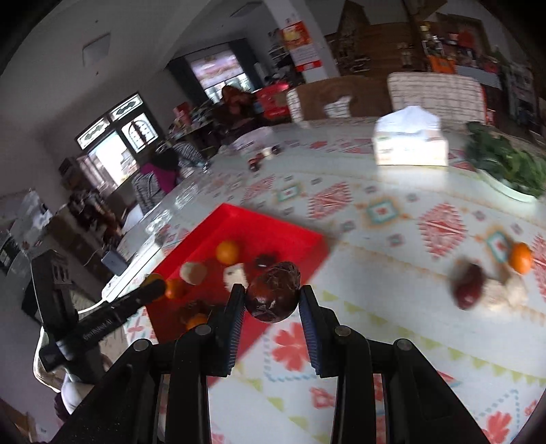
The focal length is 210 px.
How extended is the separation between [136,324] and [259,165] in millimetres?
485

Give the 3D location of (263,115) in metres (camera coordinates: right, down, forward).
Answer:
(-0.115, -2.117, 3.276)

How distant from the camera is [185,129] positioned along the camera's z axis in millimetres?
3790

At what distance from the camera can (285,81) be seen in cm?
228.4

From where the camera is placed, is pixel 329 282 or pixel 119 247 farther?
pixel 119 247

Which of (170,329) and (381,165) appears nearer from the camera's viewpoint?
(170,329)

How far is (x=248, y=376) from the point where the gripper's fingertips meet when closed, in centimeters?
12.4

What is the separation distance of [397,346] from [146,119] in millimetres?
5685

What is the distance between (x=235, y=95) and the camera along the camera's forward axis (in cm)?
296.9

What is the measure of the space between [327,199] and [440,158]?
226 millimetres

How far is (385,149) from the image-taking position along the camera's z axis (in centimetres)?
30.1

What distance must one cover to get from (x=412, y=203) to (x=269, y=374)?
285 millimetres

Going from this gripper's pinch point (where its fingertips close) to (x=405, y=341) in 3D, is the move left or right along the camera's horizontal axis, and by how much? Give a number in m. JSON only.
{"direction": "right", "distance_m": 0.056}

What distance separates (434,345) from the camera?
12.5 centimetres

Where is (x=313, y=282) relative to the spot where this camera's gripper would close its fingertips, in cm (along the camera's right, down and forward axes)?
(5.0, 1.8, 10.6)

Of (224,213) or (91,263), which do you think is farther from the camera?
(91,263)

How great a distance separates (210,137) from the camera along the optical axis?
3.584m

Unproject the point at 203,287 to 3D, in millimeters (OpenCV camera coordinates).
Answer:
(-101, 78, 301)

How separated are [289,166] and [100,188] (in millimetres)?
4814

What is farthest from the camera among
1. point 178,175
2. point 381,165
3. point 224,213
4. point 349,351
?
point 178,175

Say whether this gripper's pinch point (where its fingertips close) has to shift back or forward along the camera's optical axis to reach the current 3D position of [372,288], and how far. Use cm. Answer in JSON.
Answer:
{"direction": "forward", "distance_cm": 6.8}

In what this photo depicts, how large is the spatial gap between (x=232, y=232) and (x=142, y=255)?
0.259 meters

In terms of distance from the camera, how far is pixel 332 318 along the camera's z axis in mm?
89

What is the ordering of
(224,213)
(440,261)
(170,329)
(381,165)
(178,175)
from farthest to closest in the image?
(178,175), (224,213), (381,165), (170,329), (440,261)

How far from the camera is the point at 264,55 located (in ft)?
15.664

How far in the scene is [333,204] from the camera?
0.316 meters

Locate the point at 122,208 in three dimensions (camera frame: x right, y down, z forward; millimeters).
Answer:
(-3289, -601, 3810)
